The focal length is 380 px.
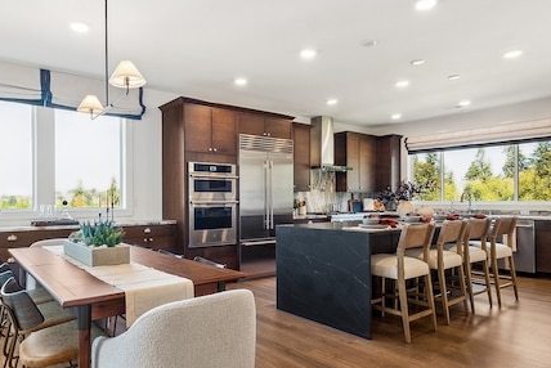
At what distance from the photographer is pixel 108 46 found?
3498 mm

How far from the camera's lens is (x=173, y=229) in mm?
4658

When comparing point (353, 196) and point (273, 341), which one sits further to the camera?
point (353, 196)

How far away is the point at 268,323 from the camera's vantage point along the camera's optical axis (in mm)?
3379

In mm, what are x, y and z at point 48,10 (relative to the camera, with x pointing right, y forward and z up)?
(-1755, 2775, 1331)

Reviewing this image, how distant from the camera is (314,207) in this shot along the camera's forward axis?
7092mm

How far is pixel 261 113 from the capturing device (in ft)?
18.3

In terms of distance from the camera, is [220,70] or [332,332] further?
[220,70]

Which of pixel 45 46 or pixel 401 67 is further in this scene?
pixel 401 67

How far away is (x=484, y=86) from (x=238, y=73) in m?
3.27

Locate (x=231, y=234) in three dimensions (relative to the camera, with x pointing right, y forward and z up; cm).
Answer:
(-62, 507, -70)

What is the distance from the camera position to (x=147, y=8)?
2.84 meters

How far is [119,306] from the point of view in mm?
1516

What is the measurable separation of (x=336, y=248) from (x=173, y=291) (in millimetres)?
1922

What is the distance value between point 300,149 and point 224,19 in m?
3.67

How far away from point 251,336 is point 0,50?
12.5 ft

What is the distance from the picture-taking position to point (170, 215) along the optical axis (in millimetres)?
4863

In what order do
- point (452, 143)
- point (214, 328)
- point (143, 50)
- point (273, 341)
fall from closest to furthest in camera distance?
point (214, 328) → point (273, 341) → point (143, 50) → point (452, 143)

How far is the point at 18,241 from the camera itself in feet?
11.3

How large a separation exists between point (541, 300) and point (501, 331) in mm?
1436

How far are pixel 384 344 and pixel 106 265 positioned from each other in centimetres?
217

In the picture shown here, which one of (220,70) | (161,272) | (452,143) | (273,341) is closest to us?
(161,272)

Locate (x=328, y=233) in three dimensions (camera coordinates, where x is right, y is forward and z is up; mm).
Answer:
(449, 3340, -439)
